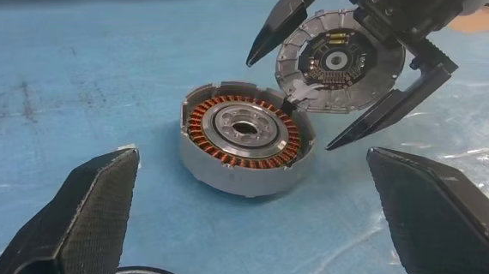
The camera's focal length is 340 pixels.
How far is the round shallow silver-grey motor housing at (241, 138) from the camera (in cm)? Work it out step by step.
Actual size ~ 9.1 cm
Edges: (180, 125), (310, 154)
Size in the image = sqrt((310 - 180)**2 + (154 - 125)**2) = 133 px
Distance = focal length * actual size / size in the image = 340 * 9.1 / 133 = 23.3 cm
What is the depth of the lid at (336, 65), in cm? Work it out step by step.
Actual size ~ 6.6 cm
Edges: (304, 108), (365, 29)
Size in the image = sqrt((365 - 304)**2 + (108 - 29)**2) = 100 px
Distance = focal length * actual size / size in the image = 340 * 6.6 / 100 = 22.4 cm
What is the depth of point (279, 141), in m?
0.232
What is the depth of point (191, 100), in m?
0.248
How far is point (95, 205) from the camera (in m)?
0.073
